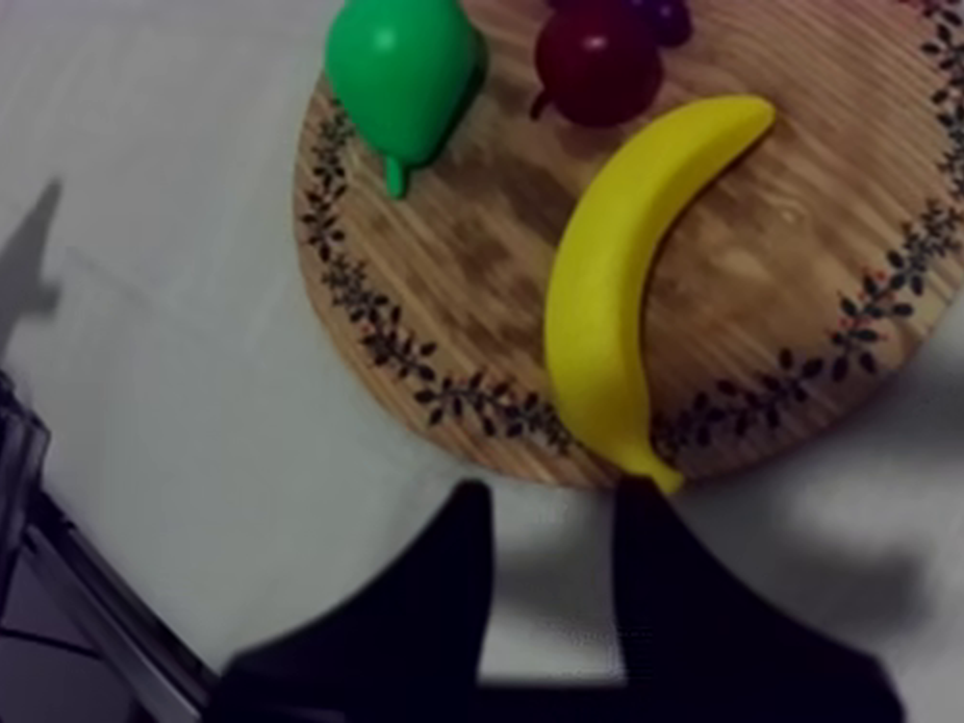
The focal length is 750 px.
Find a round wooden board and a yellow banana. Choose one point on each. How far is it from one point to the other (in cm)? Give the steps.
Round wooden board: pixel (812, 268), depth ≈ 25.7 cm
Yellow banana: pixel (660, 170), depth ≈ 24.8 cm
Gap across the image ≈ 6.4 cm
Depth gap = 25.7 - 24.8 = 0.9 cm
Total distance = sqrt(gap across the image^2 + depth gap^2) = sqrt(6.4^2 + 0.9^2) = 6.5 cm
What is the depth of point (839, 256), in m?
0.253
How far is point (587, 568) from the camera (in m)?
0.267
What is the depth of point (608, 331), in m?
0.243
